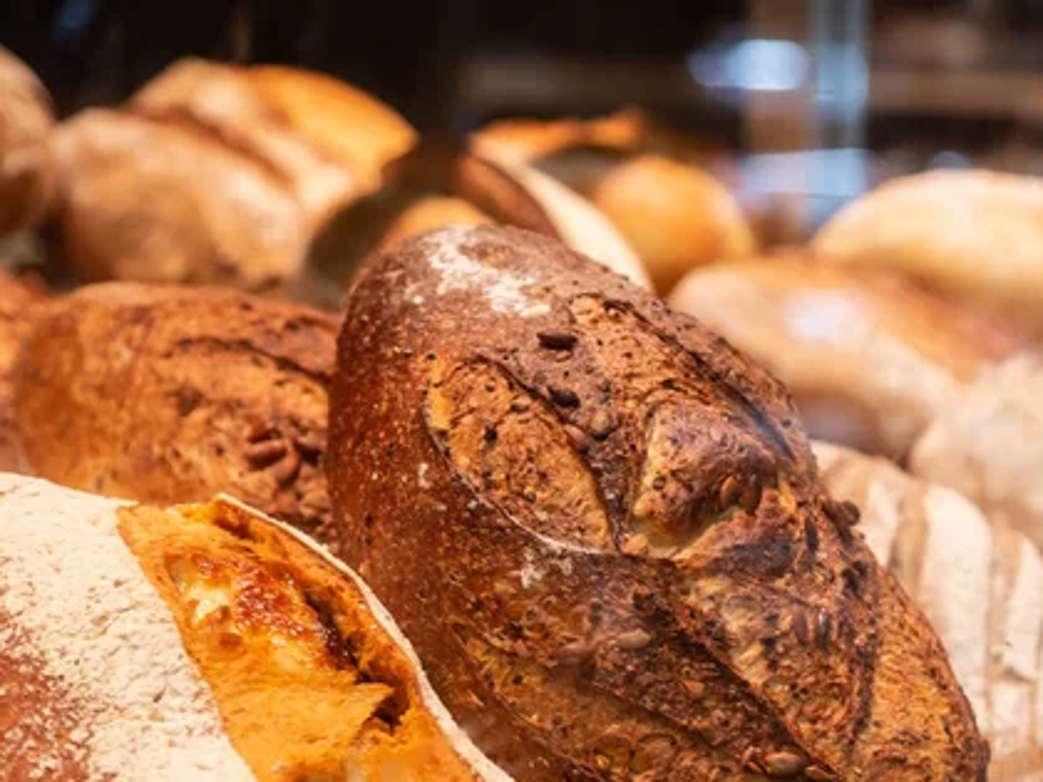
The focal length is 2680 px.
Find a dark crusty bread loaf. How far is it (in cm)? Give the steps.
Pixel: (180, 398)
Edge pixels: (18, 373), (324, 420)
Size in pixels = sqrt((324 - 18)^2 + (420 - 373)^2) = 310 px
True size ≈ 13.2 cm
Depth = focal length * true size / size in pixels = 2680 * 13.2 / 310 = 114.1 cm
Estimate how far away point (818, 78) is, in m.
1.380
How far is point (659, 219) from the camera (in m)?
1.620
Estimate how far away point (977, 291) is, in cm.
167.4
